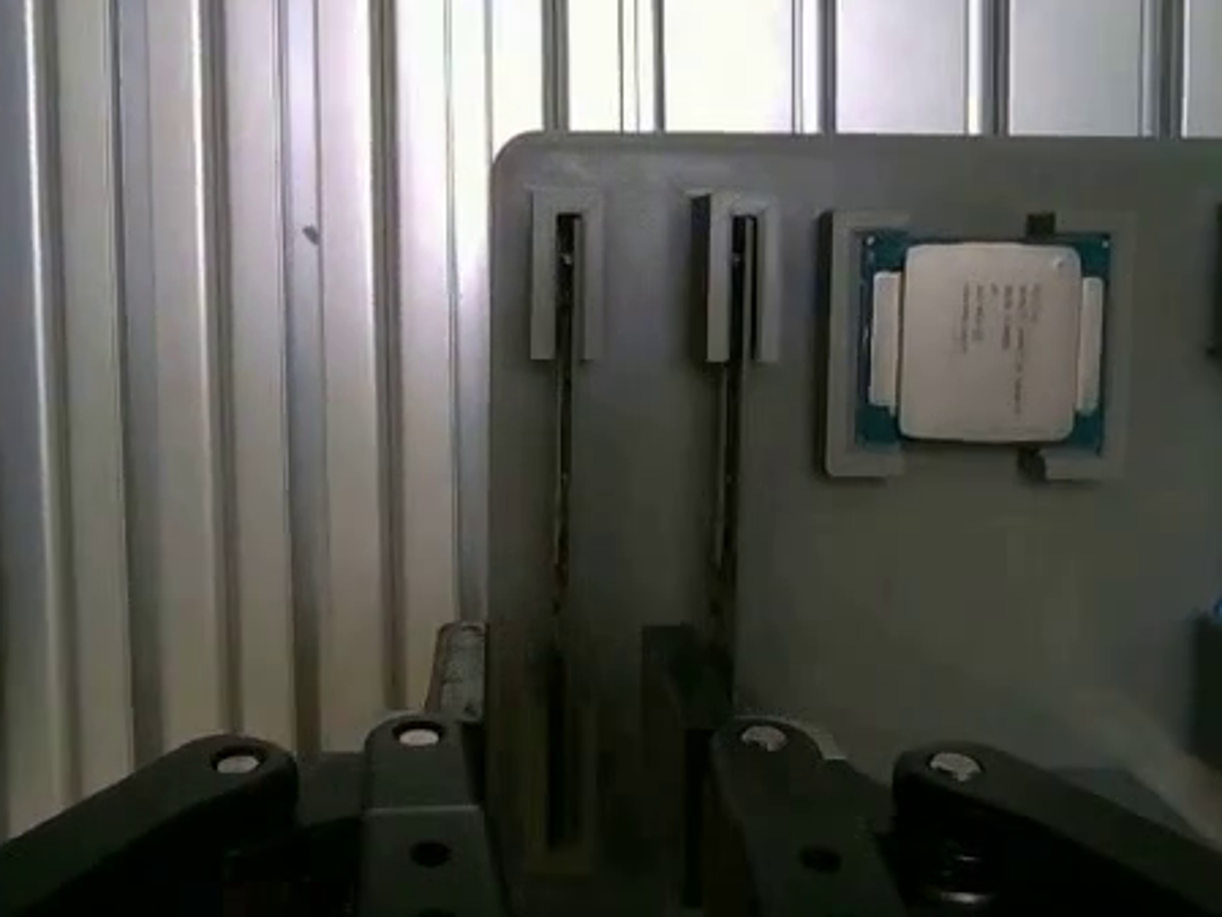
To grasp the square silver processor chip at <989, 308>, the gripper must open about 3.8 centimeters.
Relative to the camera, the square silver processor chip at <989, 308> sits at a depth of 22.5 centimeters.
